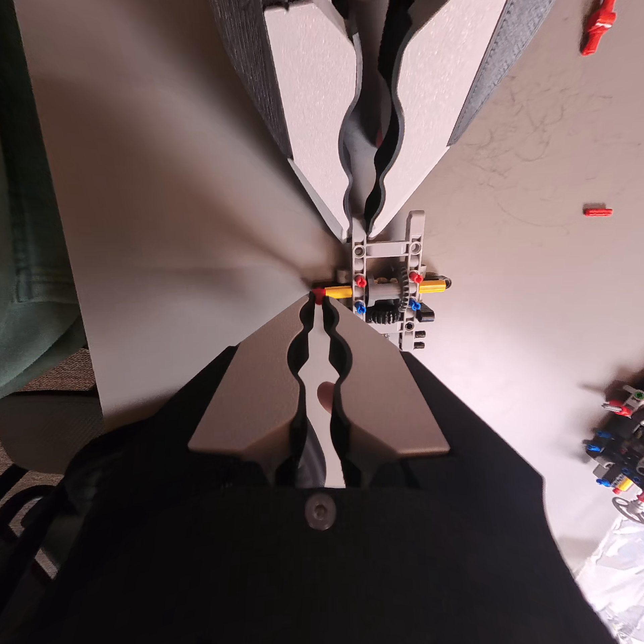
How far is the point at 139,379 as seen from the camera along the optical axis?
0.19m

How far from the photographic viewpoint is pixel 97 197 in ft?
0.48

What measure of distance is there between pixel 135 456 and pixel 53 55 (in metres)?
0.18

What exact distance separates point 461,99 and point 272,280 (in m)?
0.12

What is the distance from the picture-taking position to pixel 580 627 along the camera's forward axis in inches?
1.58

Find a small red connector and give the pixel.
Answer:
(318,291)

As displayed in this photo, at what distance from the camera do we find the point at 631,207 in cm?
17.6

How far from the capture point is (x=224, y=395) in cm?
7.7

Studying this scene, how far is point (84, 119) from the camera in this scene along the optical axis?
13.3 centimetres

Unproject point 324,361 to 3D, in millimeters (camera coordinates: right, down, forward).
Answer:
(2, 28, 196)

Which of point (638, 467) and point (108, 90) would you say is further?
point (638, 467)

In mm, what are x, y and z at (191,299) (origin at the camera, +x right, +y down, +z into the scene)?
(-83, -14, 170)

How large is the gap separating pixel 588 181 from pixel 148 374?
0.31 metres

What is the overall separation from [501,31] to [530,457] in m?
0.31

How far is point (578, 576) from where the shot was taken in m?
0.29

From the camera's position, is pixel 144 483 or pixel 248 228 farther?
pixel 248 228

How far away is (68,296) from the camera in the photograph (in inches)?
7.27

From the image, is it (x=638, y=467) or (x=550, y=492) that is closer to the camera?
(x=638, y=467)
